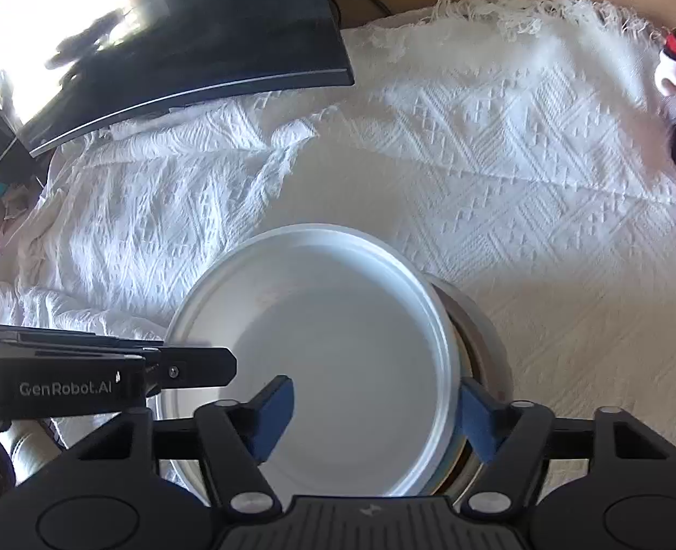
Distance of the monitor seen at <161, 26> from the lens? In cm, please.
I'd say 33.7 cm.
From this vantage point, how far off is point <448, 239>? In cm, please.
The depth is 32.5 cm.
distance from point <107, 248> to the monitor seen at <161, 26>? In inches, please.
roughly 10.5 in
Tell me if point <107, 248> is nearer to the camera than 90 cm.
Yes
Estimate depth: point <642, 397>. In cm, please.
21.2 cm.
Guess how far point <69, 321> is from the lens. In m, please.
Approximately 0.411 m.
